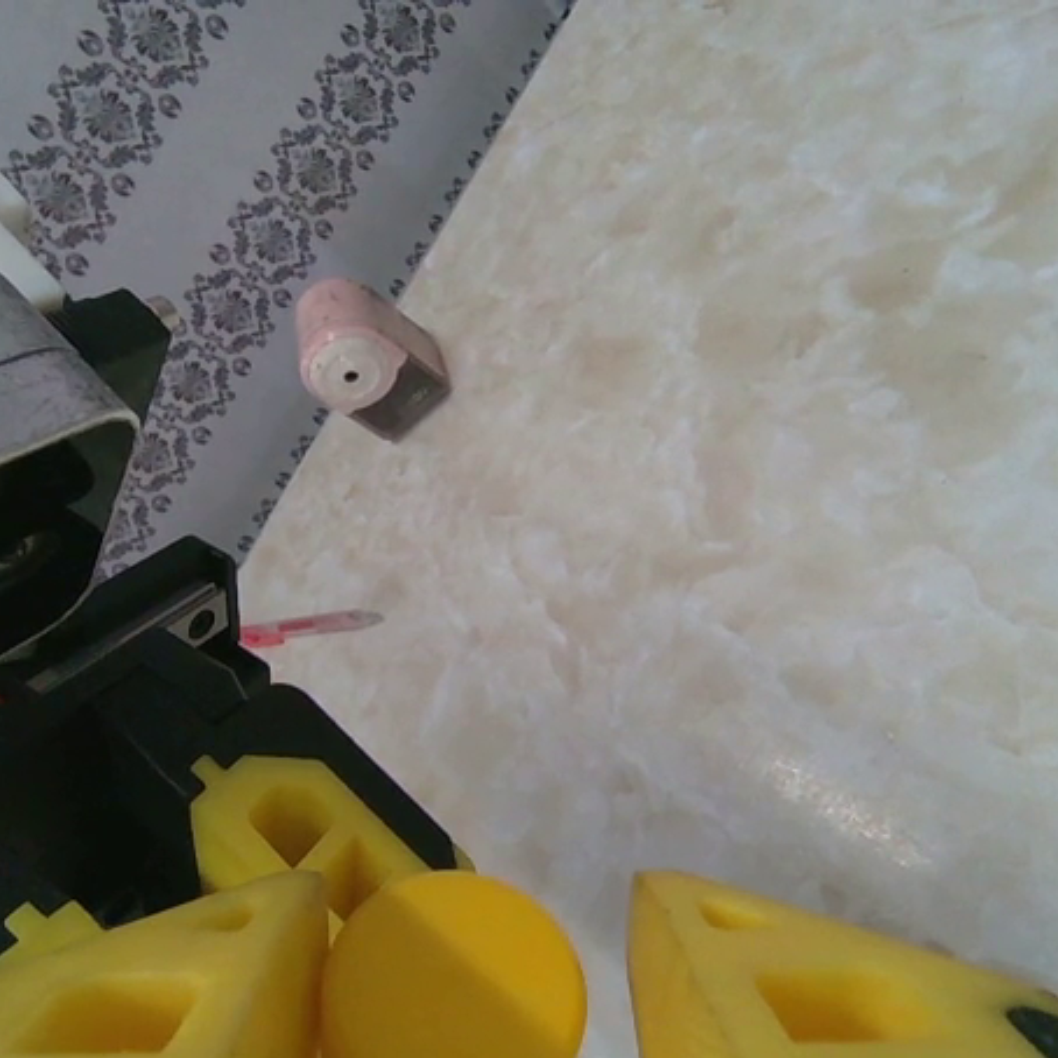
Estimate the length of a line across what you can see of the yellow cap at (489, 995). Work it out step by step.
Actual span ≈ 2.5 cm
Edges: (322, 995), (586, 995)
Span in pixels = 586 - 322 = 264 px
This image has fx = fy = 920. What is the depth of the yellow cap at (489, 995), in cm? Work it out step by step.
Distance = focal length · actual span / span in pixels = 920 · 2.5 / 264 = 8.7 cm
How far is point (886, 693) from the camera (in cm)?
32.3
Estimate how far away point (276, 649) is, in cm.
59.0
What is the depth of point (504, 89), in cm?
72.2
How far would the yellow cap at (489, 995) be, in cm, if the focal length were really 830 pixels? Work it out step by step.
Distance = focal length · actual span / span in pixels = 830 · 2.5 / 264 = 7.9 cm
